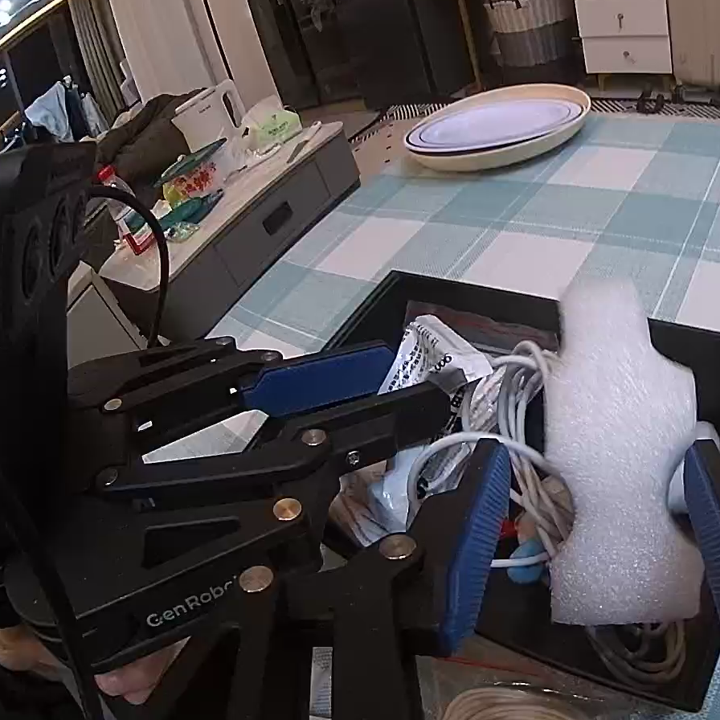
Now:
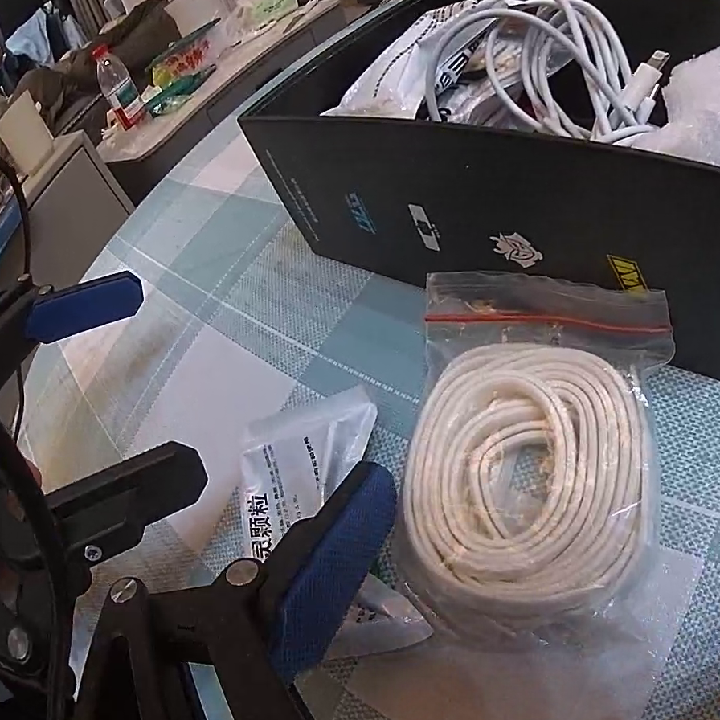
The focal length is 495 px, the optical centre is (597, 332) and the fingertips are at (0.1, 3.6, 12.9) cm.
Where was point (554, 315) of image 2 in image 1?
[538, 672]
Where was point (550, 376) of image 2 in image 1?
out of view
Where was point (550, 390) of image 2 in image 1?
out of view
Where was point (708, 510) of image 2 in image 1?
out of view
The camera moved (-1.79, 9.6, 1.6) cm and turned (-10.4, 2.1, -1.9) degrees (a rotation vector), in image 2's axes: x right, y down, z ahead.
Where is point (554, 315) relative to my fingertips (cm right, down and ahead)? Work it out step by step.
Match in image 1: (538, 672)
Lens distortion: too large to triangulate
Depth by eye ≈ 14.1 cm
Right of the camera = (x − centre x) × depth / focal length = (554 − 597) × 14.1 / 495 = -1.2 cm
Down from the camera = (y − centre y) × depth / focal length = (315 − 332) × 14.1 / 495 = -0.5 cm
Offset = (right, down, depth) − fingertips = (-1.2, -0.5, 14.1) − (0.1, 3.6, 12.9) = (-1.3, -4.1, 1.2) cm
If I closed now, would that point be between the fingertips? no
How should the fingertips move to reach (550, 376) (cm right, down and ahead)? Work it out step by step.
Match in image 1: out of view, so can't triangulate
Depth by eye ≈ 13.0 cm
Right of the camera = (x − centre x) × depth / focal length = (550 − 597) × 13.0 / 495 = -1.2 cm
Down from the camera = (y − centre y) × depth / focal length = (376 − 332) × 13.0 / 495 = 1.2 cm
Offset = (right, down, depth) − fingertips = (-1.2, 1.2, 13.0) − (0.1, 3.6, 12.9) = (-1.3, -2.4, 0.1) cm
If I closed now, would that point be between the fingertips? no
